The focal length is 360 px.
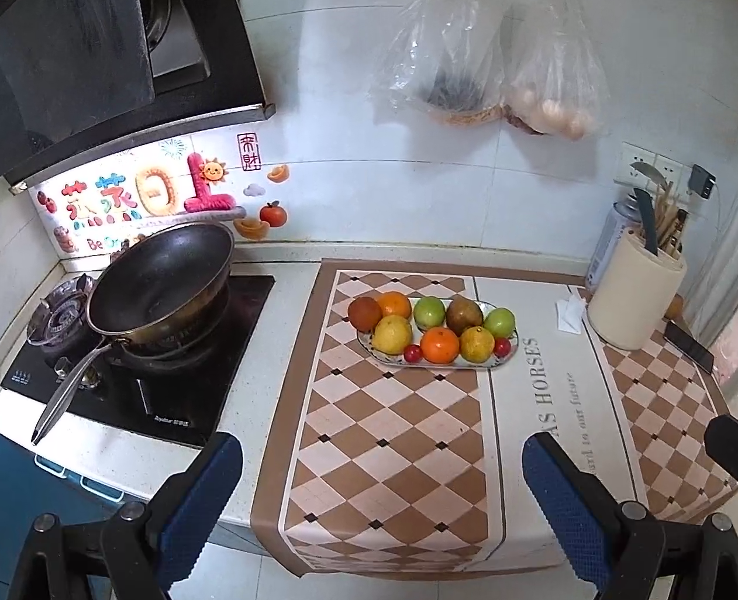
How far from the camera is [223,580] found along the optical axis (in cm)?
85.2

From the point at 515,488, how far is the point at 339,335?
385mm

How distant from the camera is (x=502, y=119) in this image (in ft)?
1.827

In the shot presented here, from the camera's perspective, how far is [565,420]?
478 millimetres

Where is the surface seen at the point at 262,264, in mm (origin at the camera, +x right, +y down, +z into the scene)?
(-246, -84, 800)

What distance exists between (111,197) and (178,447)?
2.142ft

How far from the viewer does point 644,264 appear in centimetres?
47.7

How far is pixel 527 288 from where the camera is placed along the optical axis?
717mm

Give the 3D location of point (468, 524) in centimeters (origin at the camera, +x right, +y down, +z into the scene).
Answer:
(12.6, 28.3, 37.6)

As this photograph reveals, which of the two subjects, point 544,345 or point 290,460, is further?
point 544,345

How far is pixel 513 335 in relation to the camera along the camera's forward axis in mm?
581

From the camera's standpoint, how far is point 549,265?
74.8 cm

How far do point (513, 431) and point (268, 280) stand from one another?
56.4 cm

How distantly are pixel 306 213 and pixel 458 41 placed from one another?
18.17 inches

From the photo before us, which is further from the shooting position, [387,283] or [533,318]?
[387,283]

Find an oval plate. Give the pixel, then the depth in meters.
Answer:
[514, 337], 0.580 meters

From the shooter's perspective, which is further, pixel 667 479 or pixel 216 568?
pixel 216 568

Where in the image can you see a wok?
[162,286]

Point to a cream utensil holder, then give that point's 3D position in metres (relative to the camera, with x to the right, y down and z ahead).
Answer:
[635, 300], at (0.478, -0.010, 0.514)

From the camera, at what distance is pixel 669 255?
480 mm
